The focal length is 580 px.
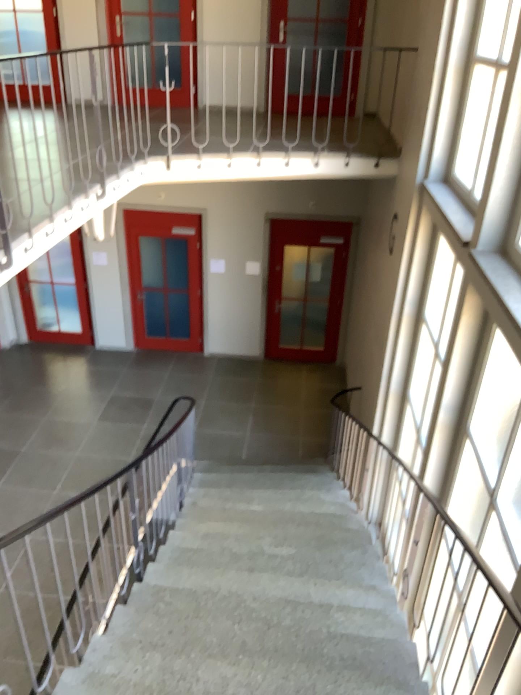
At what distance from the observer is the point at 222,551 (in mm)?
4109

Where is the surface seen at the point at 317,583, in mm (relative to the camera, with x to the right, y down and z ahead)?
(366, 1536, 3676)

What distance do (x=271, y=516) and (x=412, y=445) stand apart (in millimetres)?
1313

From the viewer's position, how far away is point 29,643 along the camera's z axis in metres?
2.18

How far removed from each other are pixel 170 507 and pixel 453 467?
89.2 inches

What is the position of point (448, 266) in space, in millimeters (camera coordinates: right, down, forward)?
(1442, -566, 4465)

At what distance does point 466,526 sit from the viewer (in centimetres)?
353

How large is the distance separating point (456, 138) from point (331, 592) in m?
3.23

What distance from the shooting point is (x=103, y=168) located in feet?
14.1

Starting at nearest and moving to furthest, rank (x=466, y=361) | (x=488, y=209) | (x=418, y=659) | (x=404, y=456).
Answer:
(x=418, y=659)
(x=488, y=209)
(x=466, y=361)
(x=404, y=456)

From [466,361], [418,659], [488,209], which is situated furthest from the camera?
[466,361]

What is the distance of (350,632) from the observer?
3090 millimetres

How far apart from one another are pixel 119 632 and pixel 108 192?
3019mm

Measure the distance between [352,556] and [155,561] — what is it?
4.64 ft

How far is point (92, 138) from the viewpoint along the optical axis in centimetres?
418

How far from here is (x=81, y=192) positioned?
4074 millimetres

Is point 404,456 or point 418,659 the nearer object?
point 418,659

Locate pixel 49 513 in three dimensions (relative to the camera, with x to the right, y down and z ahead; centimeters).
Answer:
(-85, 70, 234)

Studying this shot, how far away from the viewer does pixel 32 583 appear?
2.20 metres

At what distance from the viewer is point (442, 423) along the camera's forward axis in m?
3.91

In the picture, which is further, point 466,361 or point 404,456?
point 404,456

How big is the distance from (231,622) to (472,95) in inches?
141
